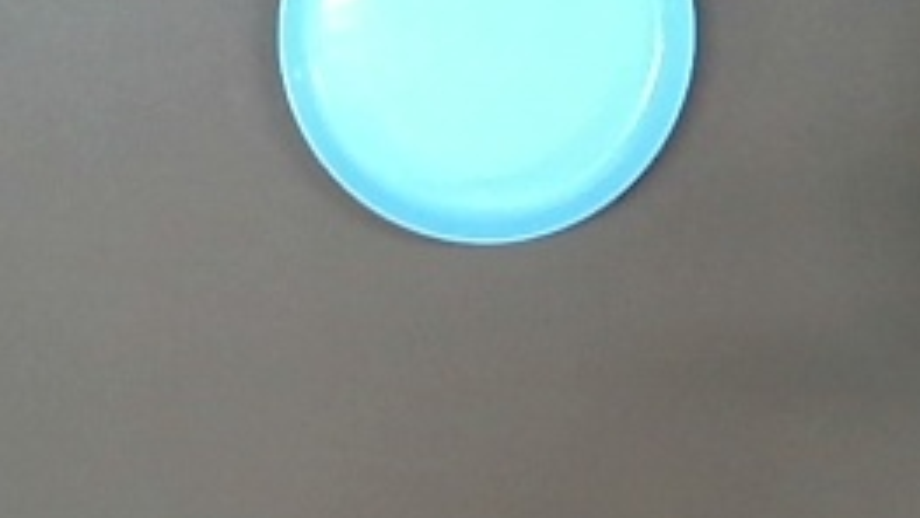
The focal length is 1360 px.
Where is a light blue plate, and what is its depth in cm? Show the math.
Location: (484, 15)
Opposite edges: (281, 35), (694, 35)
Span in the image = 694 - 281 = 413 px
True span ≈ 18.5 cm
Depth = focal length × true span / span in the image = 1360 × 18.5 / 413 = 60.9 cm
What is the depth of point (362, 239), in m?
0.639
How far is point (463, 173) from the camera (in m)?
0.628
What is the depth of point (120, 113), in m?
0.633
